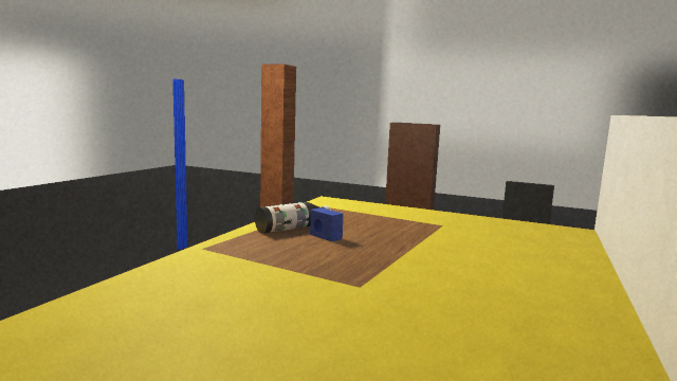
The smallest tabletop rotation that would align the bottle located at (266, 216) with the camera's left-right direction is 37°.
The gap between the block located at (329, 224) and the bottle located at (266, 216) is 3.3 cm.
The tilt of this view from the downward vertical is 80°.
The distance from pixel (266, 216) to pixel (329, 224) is 14.7 cm.
